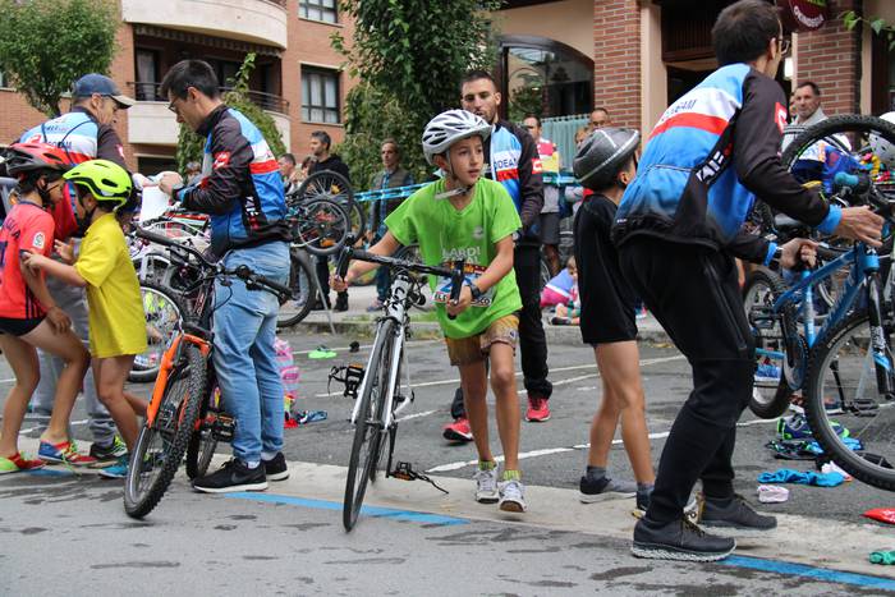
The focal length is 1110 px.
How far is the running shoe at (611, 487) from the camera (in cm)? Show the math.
Edge pixels: (578, 489), (636, 488)
Real span parallel to the image plane ≈ 27.5 cm
Span in the image = √((636 - 578)² + (489 - 488)²) = 58 px
Depth = focal length × real span / span in the image = 1110 × 27.5 / 58 = 526.3 cm
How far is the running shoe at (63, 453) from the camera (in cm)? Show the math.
Edge pixels: (37, 455), (96, 460)
Real span parallel to the image plane ≈ 33.7 cm
Span in the image = √((96 - 37)² + (460 - 455)²) = 59 px
Depth = focal length × real span / span in the image = 1110 × 33.7 / 59 = 634.0 cm
